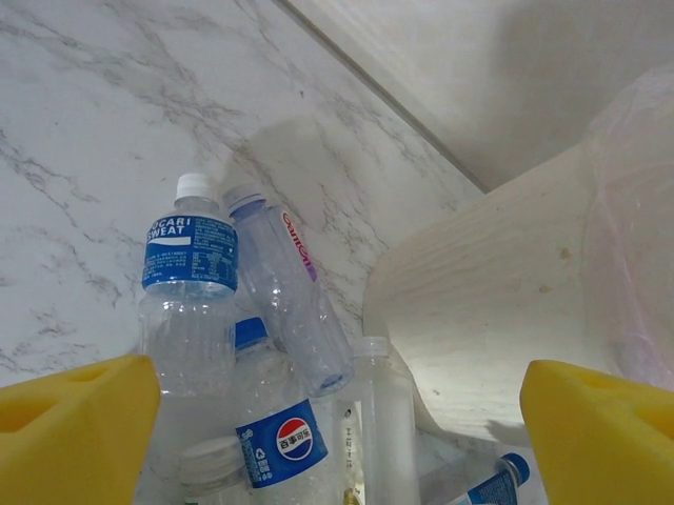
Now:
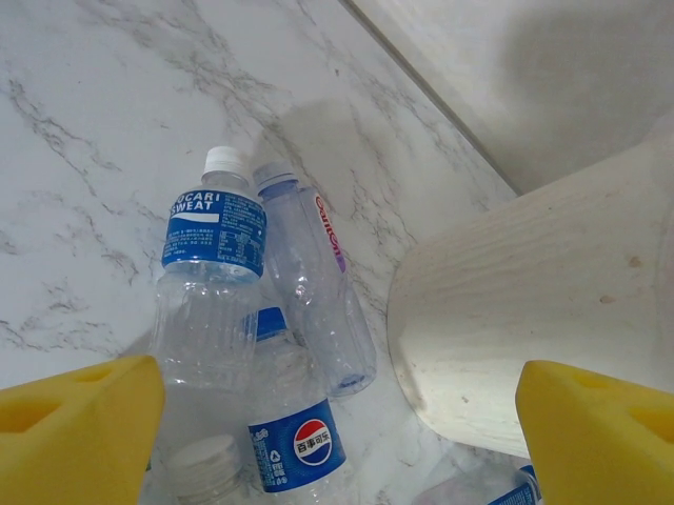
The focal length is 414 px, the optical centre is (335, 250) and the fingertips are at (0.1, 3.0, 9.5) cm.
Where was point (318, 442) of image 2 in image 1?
[299, 438]
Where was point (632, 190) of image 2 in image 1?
[562, 189]
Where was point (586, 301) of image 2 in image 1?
[528, 292]
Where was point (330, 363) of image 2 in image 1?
[309, 366]
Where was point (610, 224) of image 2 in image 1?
[544, 220]
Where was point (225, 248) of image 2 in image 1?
[199, 268]
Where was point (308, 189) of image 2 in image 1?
[275, 208]
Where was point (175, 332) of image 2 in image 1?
[157, 348]
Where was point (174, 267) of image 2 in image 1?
[155, 288]
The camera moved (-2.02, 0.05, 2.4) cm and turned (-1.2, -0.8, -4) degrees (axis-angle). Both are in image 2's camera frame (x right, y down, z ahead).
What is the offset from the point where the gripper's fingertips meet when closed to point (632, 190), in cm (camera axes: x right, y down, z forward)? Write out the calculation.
Same point in image 1: (562, 189)
Lens distortion: small
With the camera's turn undone = (562, 189) rotated by (1.2, 0.8, 4) degrees = (574, 196)
Parallax in x = 574 − 632 = -58 px
Pixels from centre = 574 − 335 = 239 px
Depth = (focal length × move right − pixels from centre × move ahead) ÷ parallax = (414 × (-2.02) − 239 × 2.4) ÷ (-58) = (-836.28 − 573.6) ÷ (-58) = -1409.88 ÷ (-58) = 24.3 cm
Right of the camera ≈ 17.7 cm
Down from the camera ≈ -3.6 cm
From the fingertips = (right, down, depth) − fingertips = (17.7, -3.6, 24.3) − (0.1, 3.0, 9.5) = (17.6, -6.6, 14.8) cm
Between the fingers? no
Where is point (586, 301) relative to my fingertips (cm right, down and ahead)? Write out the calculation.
Same point in image 1: (528, 292)
Lens distortion: small
With the camera's turn undone = (528, 292) rotated by (1.2, 0.8, 4) degrees = (532, 297)
Parallax in x = 532 − 586 = -54 px
Pixels from centre = 532 − 335 = 197 px
Depth = (focal length × move right − pixels from centre × move ahead) ÷ parallax = (414 × (-2.02) − 197 × 2.4) ÷ (-54) = (-836.28 − 472.8) ÷ (-54) = -1309.08 ÷ (-54) = 24.2 cm
Right of the camera ≈ 14.8 cm
Down from the camera ≈ 3.0 cm
From the fingertips = (right, down, depth) − fingertips = (14.8, 3.0, 24.2) − (0.1, 3.0, 9.5) = (14.7, 0.0, 14.7) cm
Between the fingers? no
